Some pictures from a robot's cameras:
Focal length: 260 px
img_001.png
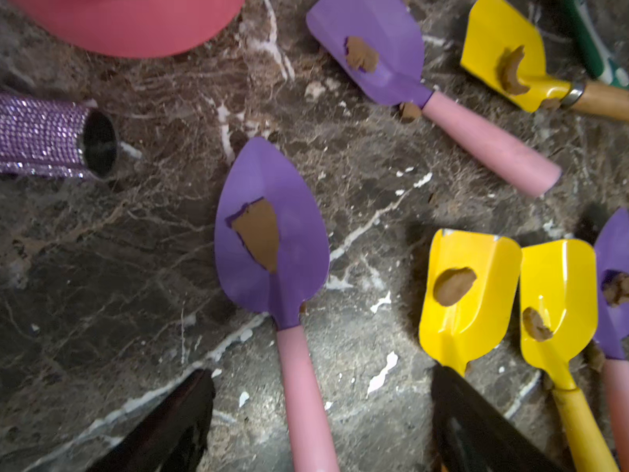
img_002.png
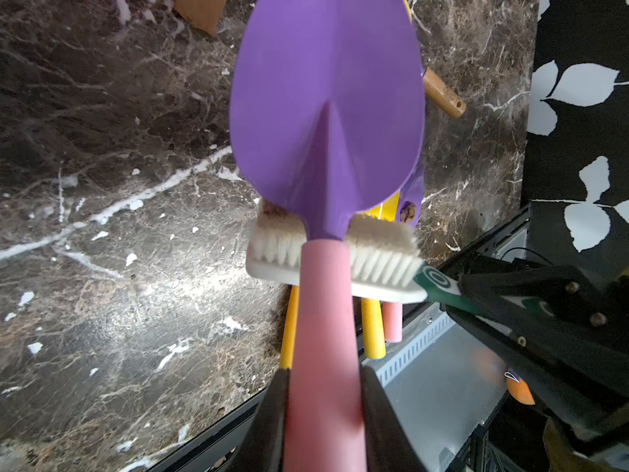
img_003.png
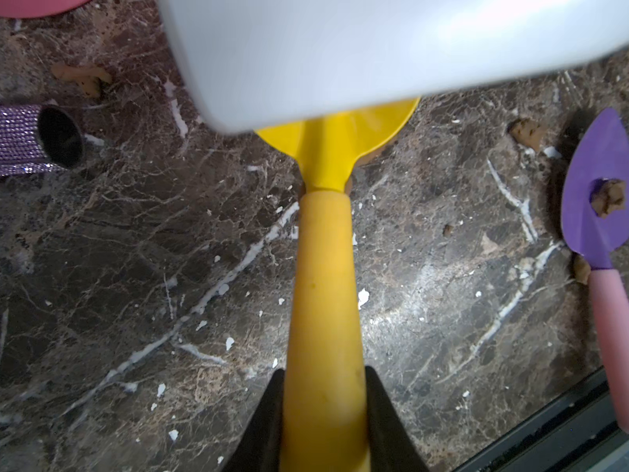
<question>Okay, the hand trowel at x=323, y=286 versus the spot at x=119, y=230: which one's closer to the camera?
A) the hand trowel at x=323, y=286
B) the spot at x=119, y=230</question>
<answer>A</answer>
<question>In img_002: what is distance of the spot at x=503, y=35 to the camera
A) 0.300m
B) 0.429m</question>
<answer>B</answer>
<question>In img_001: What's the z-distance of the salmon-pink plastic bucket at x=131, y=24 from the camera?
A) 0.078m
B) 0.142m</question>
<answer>B</answer>
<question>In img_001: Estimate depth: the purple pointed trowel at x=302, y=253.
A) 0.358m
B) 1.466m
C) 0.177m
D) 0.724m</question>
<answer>C</answer>
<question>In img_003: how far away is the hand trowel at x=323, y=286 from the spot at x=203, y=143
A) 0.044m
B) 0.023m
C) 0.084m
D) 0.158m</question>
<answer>D</answer>
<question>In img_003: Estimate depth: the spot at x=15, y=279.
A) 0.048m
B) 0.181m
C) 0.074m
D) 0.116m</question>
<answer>B</answer>
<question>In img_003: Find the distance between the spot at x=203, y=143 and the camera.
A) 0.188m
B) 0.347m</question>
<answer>A</answer>
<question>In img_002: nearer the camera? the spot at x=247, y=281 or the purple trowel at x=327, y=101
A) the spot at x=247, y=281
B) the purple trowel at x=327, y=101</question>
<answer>B</answer>
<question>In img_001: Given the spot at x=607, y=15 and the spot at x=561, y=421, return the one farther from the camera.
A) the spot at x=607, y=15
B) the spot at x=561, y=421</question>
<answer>A</answer>
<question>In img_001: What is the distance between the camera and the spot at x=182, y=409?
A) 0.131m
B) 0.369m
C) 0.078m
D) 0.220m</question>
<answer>C</answer>
